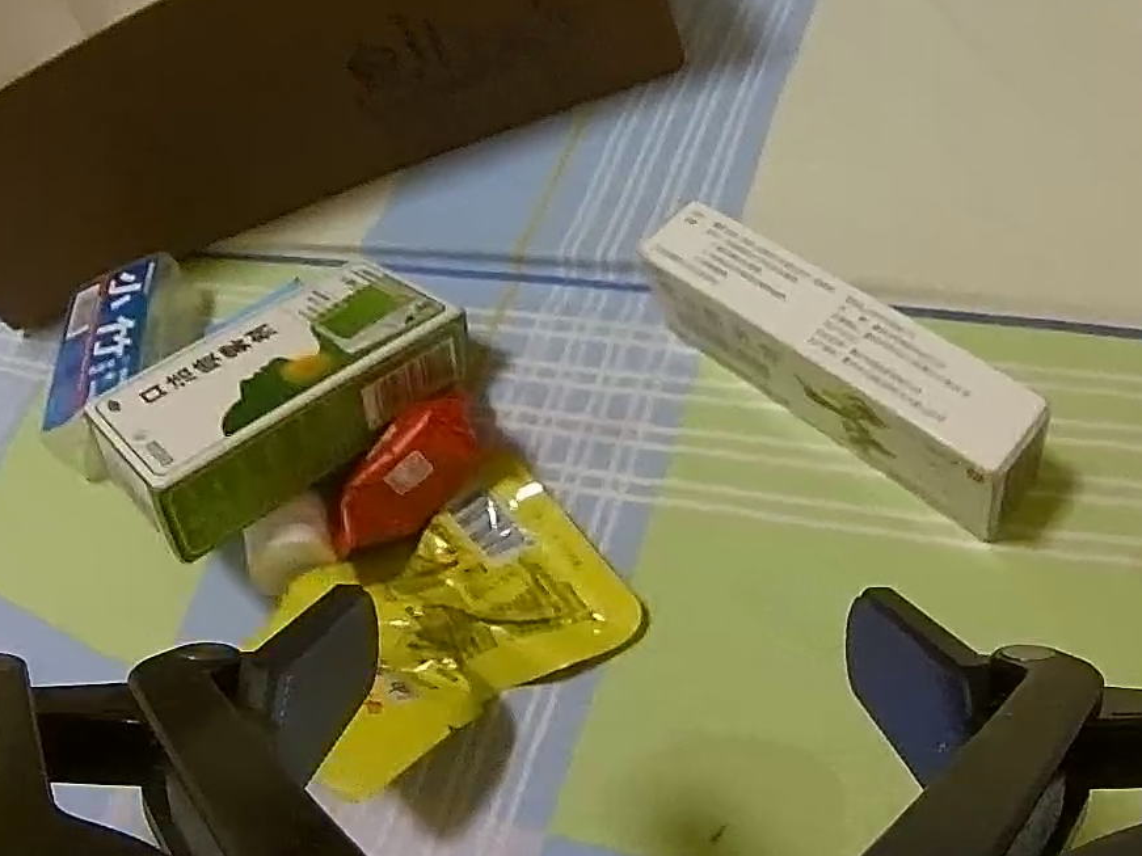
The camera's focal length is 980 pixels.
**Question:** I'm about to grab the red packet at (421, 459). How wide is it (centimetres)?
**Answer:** 2.7

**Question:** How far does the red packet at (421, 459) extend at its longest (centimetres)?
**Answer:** 5.6

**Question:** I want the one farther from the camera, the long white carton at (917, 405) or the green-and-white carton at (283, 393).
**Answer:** green-and-white carton

